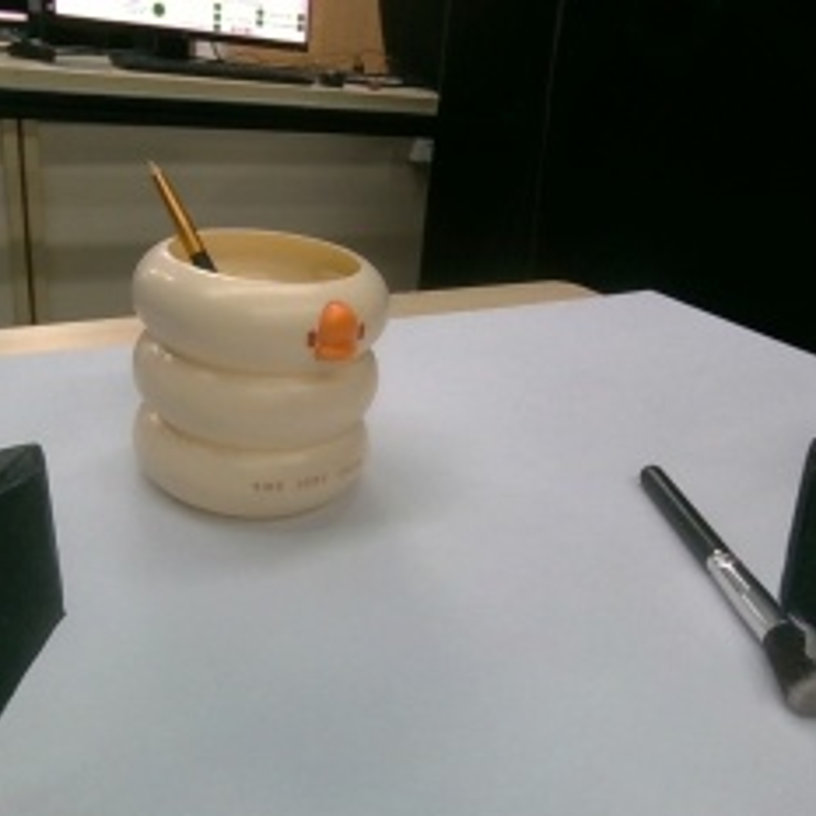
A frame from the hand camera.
Do you know how wide the cup is? I need it in centimetres.
9.6 centimeters.
Looking at this photo, what's the depth of the brush? I need it in centimetres.
30.4 centimeters.
Estimate depth: the cup. I need it in centimetres.
28.0 centimeters.
